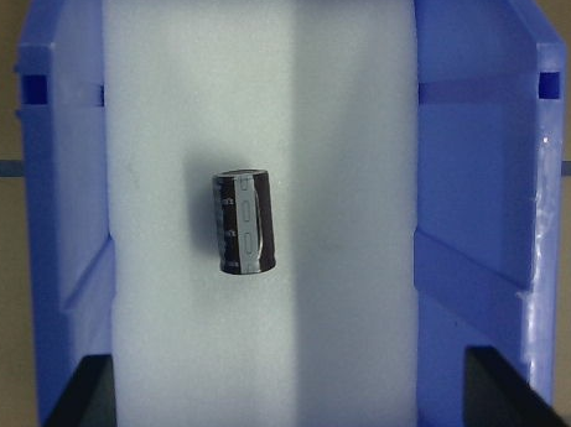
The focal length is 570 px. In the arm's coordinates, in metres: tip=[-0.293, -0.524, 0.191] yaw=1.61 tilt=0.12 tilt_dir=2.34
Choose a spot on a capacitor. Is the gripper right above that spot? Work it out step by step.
Capacitor: pixel (243, 203)
Spot straight below the gripper: (242, 257)
Error right in the picture ≈ 0.000 m
Error up in the picture ≈ 0.029 m
Picture right, in the arm's axes = (cos(yaw), sin(yaw)) = (cos(1.61), sin(1.61)) = (-0.039, 0.999)
Picture up, in the arm's axes = (-sin(yaw), cos(yaw)) = (-0.999, -0.039)
Move = error right × picture right + error up × picture up = 0.000 × (-0.039, 0.999) + 0.029 × (-0.999, -0.039) = (-0.029, -0.001) m
Target = tip + move = (-0.293, -0.524) + (-0.029, -0.001) = (-0.322, -0.525) m
Length of the move = √((-0.029)² + (-0.001)²) = 0.029 m
Lined up (within 0.02 m)? 0.029 ≥ 0.02, so no
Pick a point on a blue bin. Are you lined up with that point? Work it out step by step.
Blue bin: pixel (491, 52)
Spot straight below the gripper: (242, 257)
Error right in the picture ≈ 0.115 m
Error up in the picture ≈ 0.103 m
Picture right, in the arm's axes = (cos(yaw), sin(yaw)) = (cos(1.61), sin(1.61)) = (-0.039, 0.999)
Picture up, in the arm's axes = (-sin(yaw), cos(yaw)) = (-0.999, -0.039)
Move = error right × picture right + error up × picture up = 0.115 × (-0.039, 0.999) + 0.103 × (-0.999, -0.039) = (-0.107, 0.111) m
Target = tip + move = (-0.293, -0.524) + (-0.107, 0.111) = (-0.400, -0.413) m
Length of the move = √((-0.107)² + 0.111²) = 0.154 m
Lined up (within 0.02 m)? 0.154 ≥ 0.02, so no
